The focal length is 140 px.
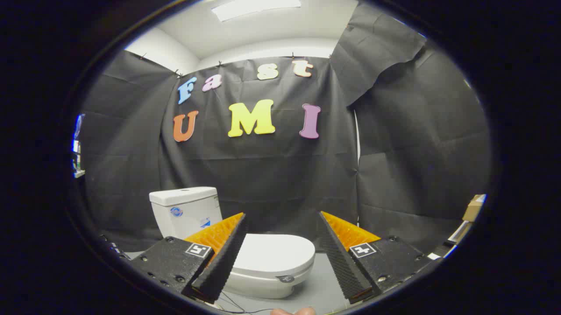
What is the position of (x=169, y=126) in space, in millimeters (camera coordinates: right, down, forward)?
(-1237, -415, 1086)

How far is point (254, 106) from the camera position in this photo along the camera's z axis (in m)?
1.101

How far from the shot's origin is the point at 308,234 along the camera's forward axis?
1.071 metres

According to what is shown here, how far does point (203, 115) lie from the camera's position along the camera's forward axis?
1138 mm

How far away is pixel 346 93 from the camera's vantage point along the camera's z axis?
912mm

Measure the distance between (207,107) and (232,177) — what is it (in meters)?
0.811

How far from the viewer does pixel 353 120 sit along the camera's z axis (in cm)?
91.0

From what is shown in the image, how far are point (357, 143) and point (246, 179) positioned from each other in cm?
91.4

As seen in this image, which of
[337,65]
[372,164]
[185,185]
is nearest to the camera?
[372,164]

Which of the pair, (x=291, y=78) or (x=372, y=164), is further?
(x=291, y=78)

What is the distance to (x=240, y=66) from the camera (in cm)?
113.1

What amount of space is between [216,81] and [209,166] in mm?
1016

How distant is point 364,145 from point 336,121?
0.311m

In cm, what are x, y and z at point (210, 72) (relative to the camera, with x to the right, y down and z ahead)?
(-85.8, -116.5, 114.3)

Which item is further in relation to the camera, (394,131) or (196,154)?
(196,154)

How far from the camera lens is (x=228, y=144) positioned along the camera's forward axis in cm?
112.7

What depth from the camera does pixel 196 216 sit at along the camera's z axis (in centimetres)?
49.0
